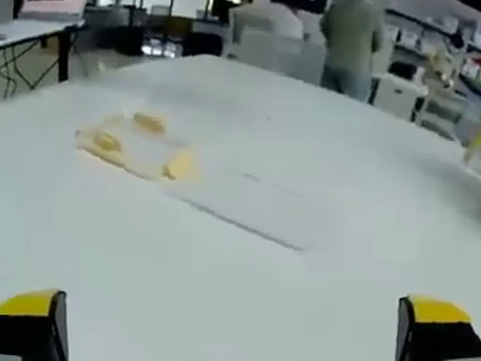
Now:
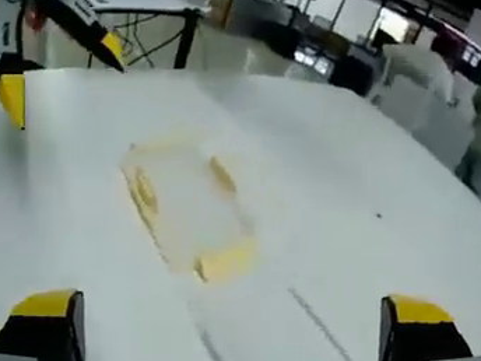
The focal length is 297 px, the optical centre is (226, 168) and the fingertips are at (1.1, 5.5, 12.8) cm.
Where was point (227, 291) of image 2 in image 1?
[192, 179]
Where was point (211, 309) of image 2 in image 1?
[188, 194]
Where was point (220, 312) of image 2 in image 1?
[196, 193]
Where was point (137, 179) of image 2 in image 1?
[96, 140]
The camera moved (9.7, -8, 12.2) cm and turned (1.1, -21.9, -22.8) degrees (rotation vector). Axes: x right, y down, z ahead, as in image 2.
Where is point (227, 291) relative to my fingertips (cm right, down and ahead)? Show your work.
In image 1: (192, 179)
Lens distortion: too large to triangulate
Depth by eye ≈ 25.7 cm
Right of the camera ≈ 0.1 cm
Down from the camera ≈ 11.4 cm
From the fingertips = (right, down, depth) - fingertips = (0.1, 11.4, 25.7) - (1.1, 5.5, 12.8) = (-1.0, 5.9, 12.9) cm
Would the fingertips close on that exact spot? no
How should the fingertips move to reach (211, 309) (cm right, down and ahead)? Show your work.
In image 1: (188, 194)
Lens distortion: too large to triangulate
Depth by eye ≈ 23.7 cm
Right of the camera ≈ -1.3 cm
Down from the camera ≈ 12.3 cm
From the fingertips = (right, down, depth) - fingertips = (-1.3, 12.3, 23.7) - (1.1, 5.5, 12.8) = (-2.4, 6.8, 10.9) cm
Would the fingertips close on that exact spot? no
